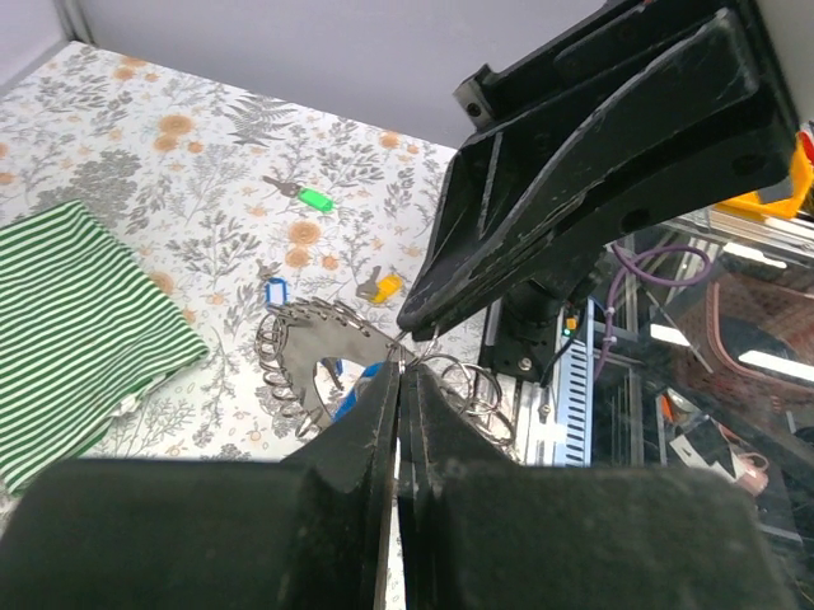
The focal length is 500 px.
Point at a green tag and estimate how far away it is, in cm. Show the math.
Pixel: (307, 196)
Endpoints: (300, 192), (332, 208)
Span in pixels = sqrt((332 - 300)^2 + (208 - 192)^2) = 36 px
True span: about 4.9 cm
Depth = focal length * true span / span in pixels = 500 * 4.9 / 36 = 68.1 cm
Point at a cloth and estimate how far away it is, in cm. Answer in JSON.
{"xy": [94, 336], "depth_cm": 48.7}
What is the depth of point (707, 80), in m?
0.126
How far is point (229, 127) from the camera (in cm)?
70.2
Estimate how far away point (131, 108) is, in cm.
69.2
